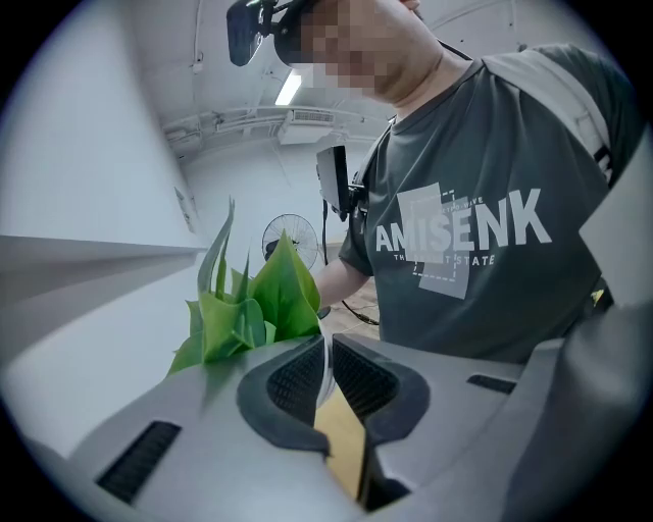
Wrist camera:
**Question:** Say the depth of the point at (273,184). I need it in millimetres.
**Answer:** About 2504 millimetres.

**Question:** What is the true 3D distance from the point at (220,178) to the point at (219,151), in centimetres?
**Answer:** About 54.1 centimetres.

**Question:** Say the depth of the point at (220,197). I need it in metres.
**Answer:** About 2.110 metres.

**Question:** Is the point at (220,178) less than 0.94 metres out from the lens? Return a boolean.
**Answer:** False

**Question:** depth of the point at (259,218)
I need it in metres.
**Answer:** About 2.424 metres.

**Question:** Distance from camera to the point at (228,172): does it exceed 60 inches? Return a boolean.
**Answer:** True

